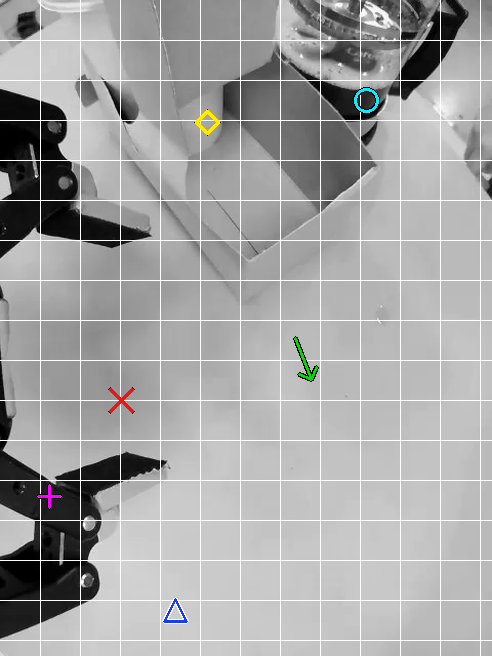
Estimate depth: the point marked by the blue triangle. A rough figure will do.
8in
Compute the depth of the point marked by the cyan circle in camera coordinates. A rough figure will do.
8in
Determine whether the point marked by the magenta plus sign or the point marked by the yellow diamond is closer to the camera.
the point marked by the magenta plus sign
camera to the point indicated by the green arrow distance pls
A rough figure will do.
10in
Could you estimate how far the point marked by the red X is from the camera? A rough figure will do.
9in
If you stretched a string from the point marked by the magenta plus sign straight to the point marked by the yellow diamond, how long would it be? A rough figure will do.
9in
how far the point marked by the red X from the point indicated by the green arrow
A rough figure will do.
5in
